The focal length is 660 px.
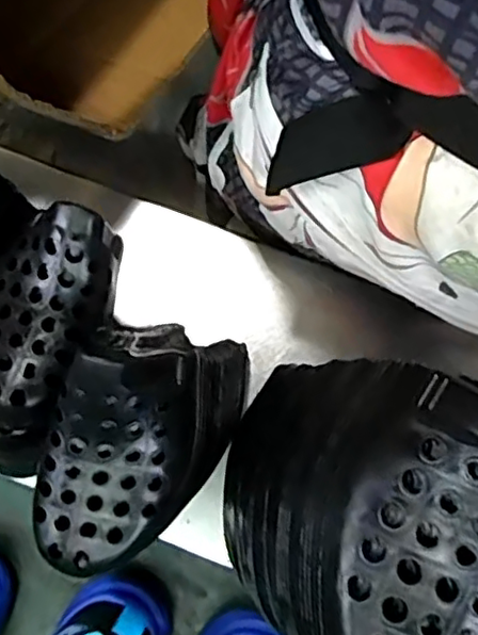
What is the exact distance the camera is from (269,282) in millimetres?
534

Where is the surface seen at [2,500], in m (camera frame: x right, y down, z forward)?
(-0.183, 0.140, 0.521)

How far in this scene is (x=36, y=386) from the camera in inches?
13.87

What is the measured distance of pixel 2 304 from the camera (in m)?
0.367

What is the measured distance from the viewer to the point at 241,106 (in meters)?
0.416

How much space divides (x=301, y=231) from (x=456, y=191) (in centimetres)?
15.1

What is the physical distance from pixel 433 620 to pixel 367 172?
0.639ft

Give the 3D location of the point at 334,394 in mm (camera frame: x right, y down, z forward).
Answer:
(51, 40, 350)

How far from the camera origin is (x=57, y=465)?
0.335m

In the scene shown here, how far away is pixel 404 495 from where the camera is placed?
0.920 ft

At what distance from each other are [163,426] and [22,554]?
25.7cm

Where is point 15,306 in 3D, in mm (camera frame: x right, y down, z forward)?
(-123, -7, 364)

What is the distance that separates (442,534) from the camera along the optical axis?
0.275m

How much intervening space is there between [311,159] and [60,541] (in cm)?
22.6

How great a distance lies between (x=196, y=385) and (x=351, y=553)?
12.0 cm

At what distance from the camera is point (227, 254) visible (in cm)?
54.5

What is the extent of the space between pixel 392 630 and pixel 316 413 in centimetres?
11.5

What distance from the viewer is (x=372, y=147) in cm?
29.1
